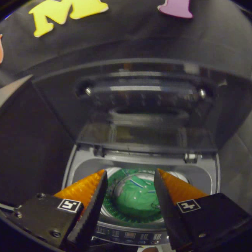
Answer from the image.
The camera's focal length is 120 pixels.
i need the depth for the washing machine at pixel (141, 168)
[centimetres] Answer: The camera is 28.3 centimetres from the washing machine at pixel (141, 168).
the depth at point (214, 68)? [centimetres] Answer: Its depth is about 10.7 centimetres.
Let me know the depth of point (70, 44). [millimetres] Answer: Its depth is about 384 millimetres.
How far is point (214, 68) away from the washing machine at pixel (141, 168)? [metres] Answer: ~0.276 metres
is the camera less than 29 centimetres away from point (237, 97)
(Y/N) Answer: Y.
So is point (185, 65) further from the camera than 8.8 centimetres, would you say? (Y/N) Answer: Y.
